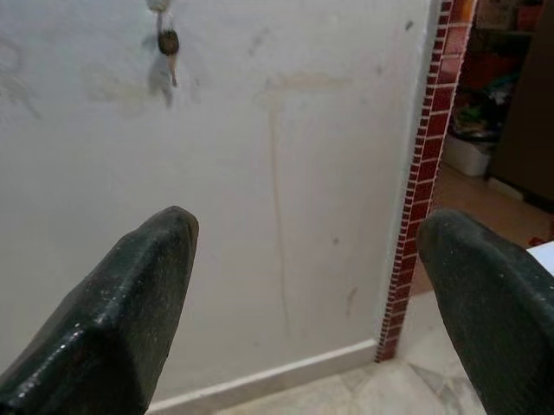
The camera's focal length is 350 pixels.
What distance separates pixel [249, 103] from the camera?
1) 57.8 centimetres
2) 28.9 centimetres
1
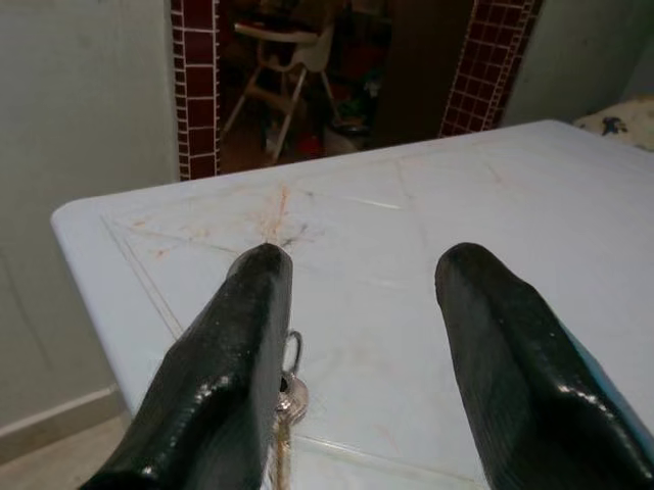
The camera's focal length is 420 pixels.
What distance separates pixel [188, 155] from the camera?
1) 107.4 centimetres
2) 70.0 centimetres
2
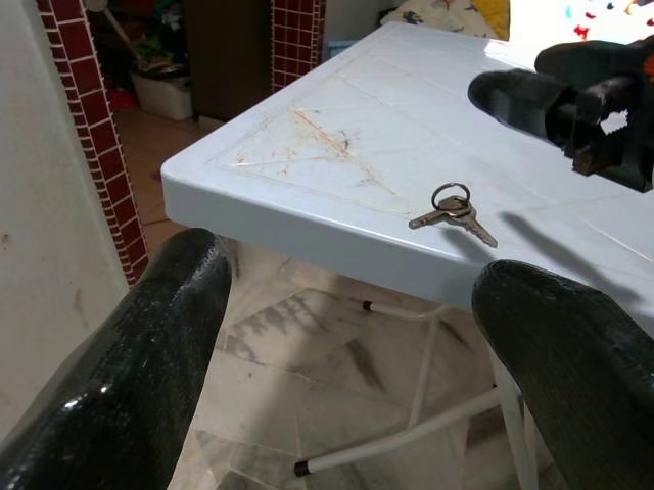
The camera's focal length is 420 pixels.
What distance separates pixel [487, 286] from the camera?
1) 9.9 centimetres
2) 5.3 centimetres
1
